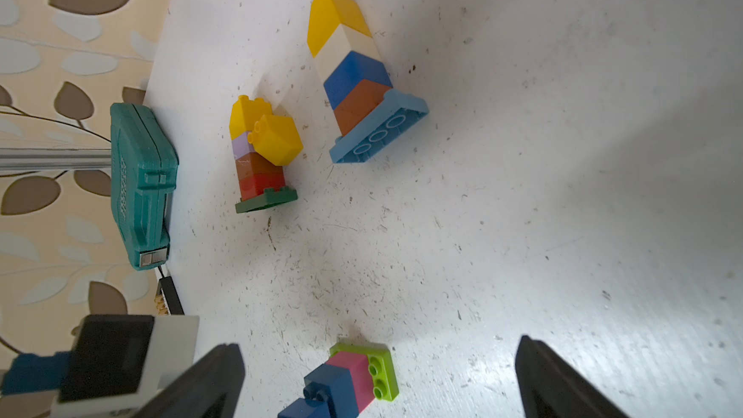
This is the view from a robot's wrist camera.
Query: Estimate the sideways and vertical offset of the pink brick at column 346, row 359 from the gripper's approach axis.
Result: 2.3 cm to the left; 11.7 cm down.
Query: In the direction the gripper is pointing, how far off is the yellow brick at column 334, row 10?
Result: 14.8 cm.
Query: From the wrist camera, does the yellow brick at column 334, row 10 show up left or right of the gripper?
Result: Left.
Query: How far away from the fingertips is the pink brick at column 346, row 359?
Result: 14.6 cm.
